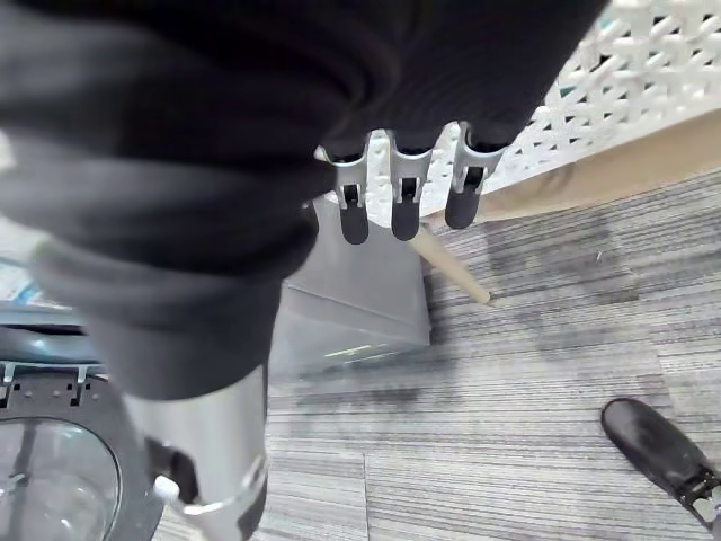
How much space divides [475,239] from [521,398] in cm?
28.0

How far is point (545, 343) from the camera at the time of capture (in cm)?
54.9

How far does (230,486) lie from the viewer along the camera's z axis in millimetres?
80

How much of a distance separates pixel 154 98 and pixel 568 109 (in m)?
0.210

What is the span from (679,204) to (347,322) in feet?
1.637

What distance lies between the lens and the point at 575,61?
0.159 meters

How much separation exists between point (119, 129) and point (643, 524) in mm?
657

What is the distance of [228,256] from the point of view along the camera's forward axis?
2.18 inches

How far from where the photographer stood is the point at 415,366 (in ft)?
2.156

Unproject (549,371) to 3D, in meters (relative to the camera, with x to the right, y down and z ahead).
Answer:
(0.309, 0.126, 0.537)

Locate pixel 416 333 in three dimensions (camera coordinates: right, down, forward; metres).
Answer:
(0.125, 0.078, 0.608)

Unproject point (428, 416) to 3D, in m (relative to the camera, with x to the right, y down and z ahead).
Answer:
(0.149, 0.225, 0.622)

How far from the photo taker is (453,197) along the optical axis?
0.491 feet

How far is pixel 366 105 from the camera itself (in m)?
0.071

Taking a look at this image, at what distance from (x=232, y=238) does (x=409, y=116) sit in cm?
5.2

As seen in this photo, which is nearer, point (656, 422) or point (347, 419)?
point (656, 422)

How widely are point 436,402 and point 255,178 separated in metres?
0.631

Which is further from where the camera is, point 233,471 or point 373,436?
point 373,436

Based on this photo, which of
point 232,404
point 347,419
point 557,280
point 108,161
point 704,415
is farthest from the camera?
point 347,419

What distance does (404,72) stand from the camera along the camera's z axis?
0.065 meters

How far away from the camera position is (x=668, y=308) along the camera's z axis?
0.481 m

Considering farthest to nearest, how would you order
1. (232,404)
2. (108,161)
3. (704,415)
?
(704,415)
(232,404)
(108,161)
